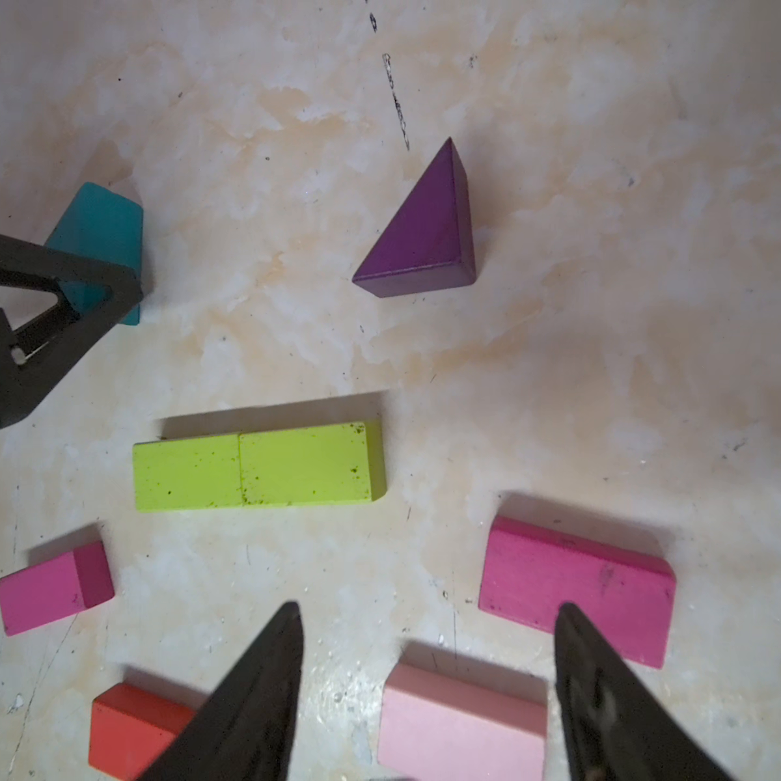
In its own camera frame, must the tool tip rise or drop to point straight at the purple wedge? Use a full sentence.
In the camera picture, the jaws need to travel toward the purple wedge by going up.
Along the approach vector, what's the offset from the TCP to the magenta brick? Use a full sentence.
The along-axis distance from the fingertips to the magenta brick works out to 4.1 cm.
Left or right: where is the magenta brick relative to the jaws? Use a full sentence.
The lateral correction needed for the magenta brick is to the right.
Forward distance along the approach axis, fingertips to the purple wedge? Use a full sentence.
The forward offset of the purple wedge from the gripper's fingertips along the gripper's axis is 9.5 cm.
